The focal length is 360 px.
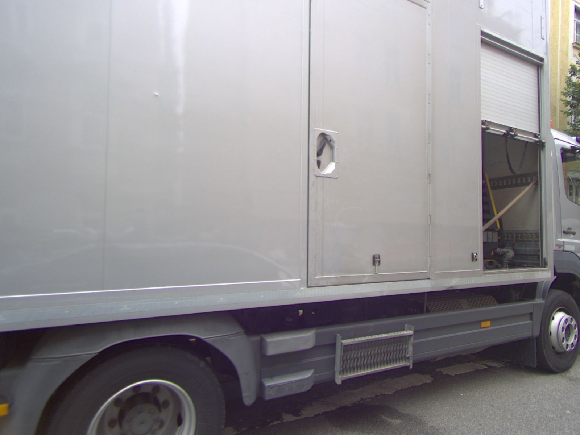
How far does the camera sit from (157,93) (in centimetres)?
183

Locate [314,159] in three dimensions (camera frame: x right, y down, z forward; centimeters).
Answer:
(16, -35, 227)

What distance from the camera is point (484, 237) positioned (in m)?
2.99

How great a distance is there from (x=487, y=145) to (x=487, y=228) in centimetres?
104

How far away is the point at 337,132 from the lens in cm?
230

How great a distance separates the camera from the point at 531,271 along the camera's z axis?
10.8 ft

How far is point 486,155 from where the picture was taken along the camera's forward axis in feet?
13.4

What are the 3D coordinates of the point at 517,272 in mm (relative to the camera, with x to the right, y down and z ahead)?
(2082, 485, 3193)

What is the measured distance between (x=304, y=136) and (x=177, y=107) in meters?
0.76

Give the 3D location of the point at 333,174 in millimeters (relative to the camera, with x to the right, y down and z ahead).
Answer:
(288, -271, 2331)

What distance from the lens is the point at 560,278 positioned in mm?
3524

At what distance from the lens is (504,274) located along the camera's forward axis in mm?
3119

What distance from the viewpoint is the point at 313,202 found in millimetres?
2222

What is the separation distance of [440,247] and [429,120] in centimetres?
93

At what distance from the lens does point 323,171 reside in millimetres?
2299

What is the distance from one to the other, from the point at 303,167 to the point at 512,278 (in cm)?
226

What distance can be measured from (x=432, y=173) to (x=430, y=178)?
6 cm
